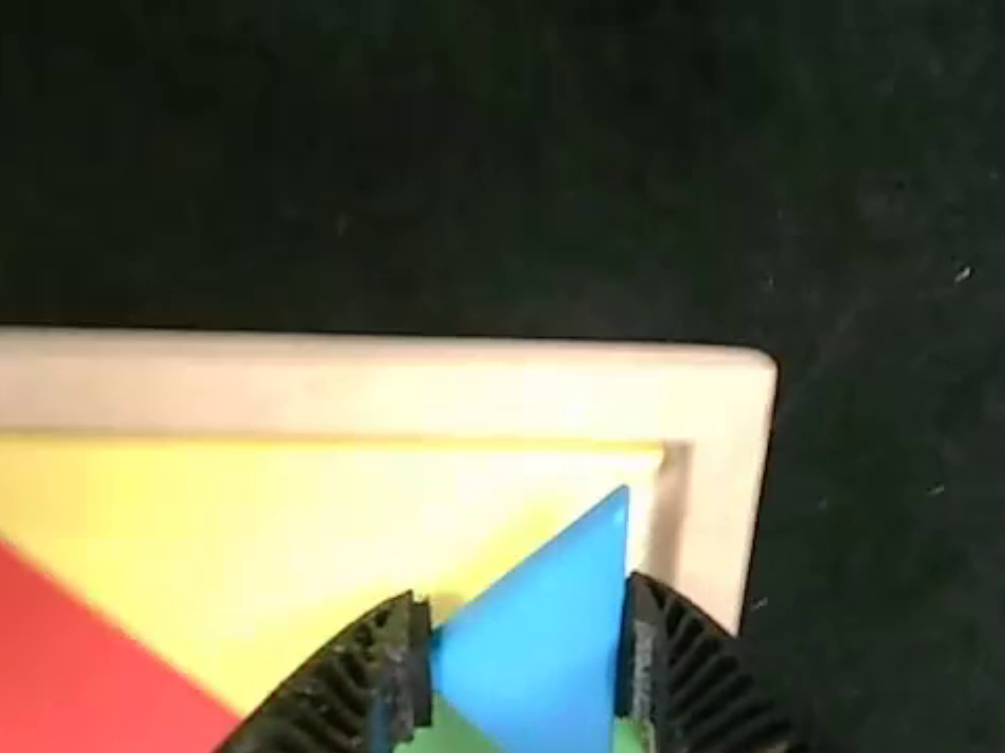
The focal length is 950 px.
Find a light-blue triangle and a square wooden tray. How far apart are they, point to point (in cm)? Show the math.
Light-blue triangle: pixel (532, 669), depth ≈ 12.8 cm
Square wooden tray: pixel (341, 383), depth ≈ 12.6 cm
Difference across the image ≈ 4.6 cm
Depth difference = 12.8 - 12.6 = 0.2 cm
Distance = sqrt(difference across the image^2 + depth difference^2) = sqrt(4.6^2 + 0.2^2) = 4.6 cm
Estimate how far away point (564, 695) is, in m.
0.130
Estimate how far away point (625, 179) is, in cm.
12.6
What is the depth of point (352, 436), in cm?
13.0
